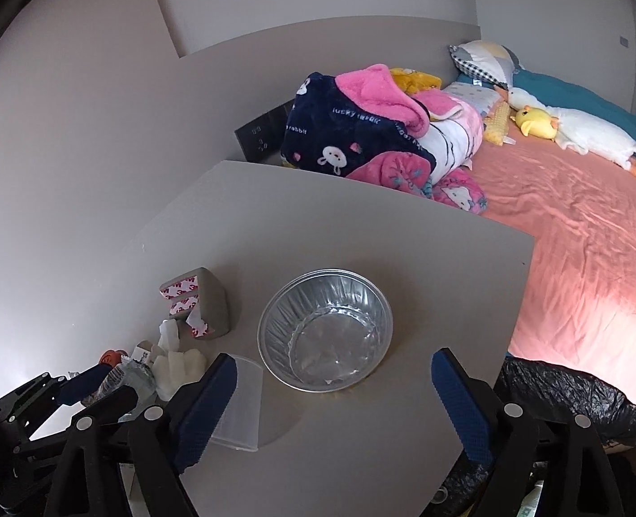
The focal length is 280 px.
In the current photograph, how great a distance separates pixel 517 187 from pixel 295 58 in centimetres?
69.0

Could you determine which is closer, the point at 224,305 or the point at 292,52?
the point at 224,305

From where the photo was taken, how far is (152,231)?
0.373 meters

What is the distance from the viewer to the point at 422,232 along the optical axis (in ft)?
0.768

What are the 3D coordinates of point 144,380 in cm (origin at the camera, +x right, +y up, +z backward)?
(-12.2, -8.0, -14.8)

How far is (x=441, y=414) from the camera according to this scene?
134 millimetres

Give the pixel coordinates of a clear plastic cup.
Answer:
[240, 405]

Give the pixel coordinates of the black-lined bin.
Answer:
(571,410)

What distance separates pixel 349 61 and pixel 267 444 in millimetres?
818

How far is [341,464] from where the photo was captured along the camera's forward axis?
0.423 feet

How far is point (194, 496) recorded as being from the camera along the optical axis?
124 millimetres

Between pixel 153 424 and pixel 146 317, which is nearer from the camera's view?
pixel 153 424

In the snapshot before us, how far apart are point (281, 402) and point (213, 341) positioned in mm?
83

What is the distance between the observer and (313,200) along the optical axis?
12.01 inches

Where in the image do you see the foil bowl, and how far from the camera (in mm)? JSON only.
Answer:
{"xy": [326, 330], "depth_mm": 194}

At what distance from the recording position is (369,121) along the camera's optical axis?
1.339 feet

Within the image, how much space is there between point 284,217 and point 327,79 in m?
0.311

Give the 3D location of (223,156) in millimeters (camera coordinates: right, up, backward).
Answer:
(-178, 193, -471)

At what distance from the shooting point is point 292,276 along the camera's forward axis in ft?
0.776

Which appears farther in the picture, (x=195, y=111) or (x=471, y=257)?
(x=195, y=111)
